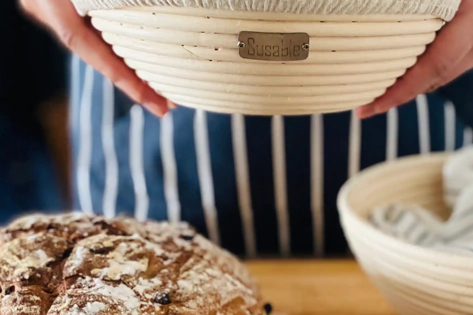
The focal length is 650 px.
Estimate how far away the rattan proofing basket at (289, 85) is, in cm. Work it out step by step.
Opposite edges: (91, 21), (436, 34)
Physical span ≈ 28.6 cm
Apparent span = √((436 - 91)² + (34 - 21)²) = 345 px
Depth = focal length × physical span / apparent span = 650 × 28.6 / 345 = 53.9 cm
